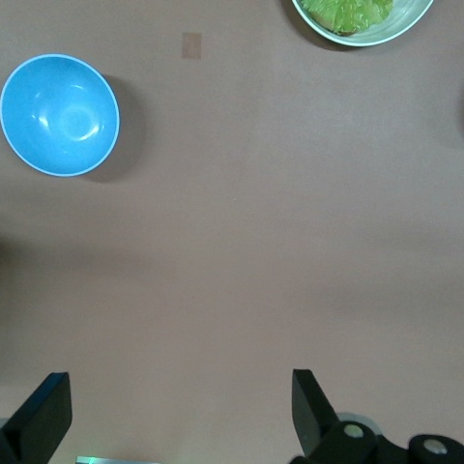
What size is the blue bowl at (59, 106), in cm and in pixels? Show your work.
True size: about 13.4 cm
Edges: (18, 155), (99, 74)
Size in the image = sqrt((99 - 18)^2 + (155 - 74)^2) = 115 px
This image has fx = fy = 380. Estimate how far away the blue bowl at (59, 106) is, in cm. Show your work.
Distance from the camera = focal length * true size / size in the image = 380 * 13.4 / 115 = 44.3 cm
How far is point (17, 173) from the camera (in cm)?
49.1
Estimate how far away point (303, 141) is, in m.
0.501
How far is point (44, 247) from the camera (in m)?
0.518
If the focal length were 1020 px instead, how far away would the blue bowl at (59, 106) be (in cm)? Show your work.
Distance from the camera = focal length * true size / size in the image = 1020 * 13.4 / 115 = 118.9 cm
